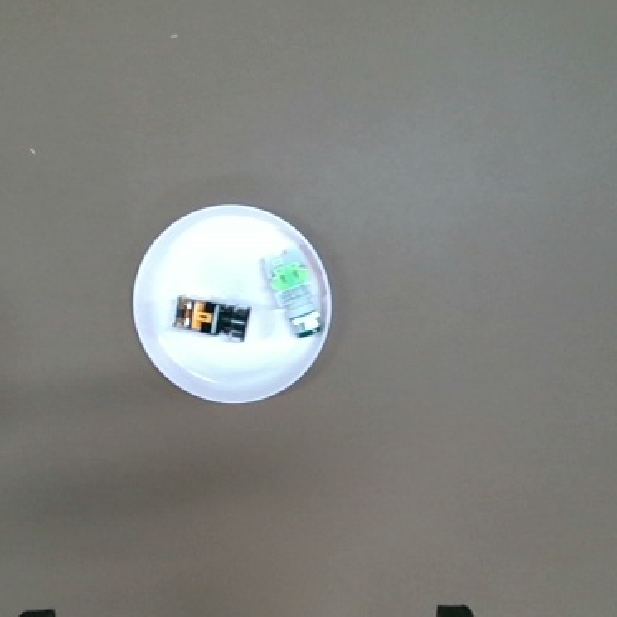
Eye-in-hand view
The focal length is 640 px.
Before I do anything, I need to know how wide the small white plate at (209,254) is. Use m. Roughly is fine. roughly 0.18 m
